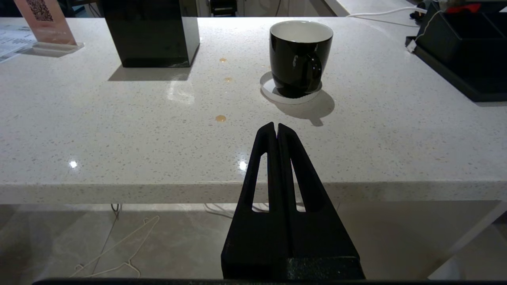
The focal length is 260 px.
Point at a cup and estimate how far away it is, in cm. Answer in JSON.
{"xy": [299, 59], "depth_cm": 35.1}
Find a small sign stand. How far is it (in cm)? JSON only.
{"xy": [44, 23], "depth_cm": 53.6}
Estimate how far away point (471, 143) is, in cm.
33.6
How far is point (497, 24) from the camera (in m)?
0.47
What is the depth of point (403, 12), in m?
0.76
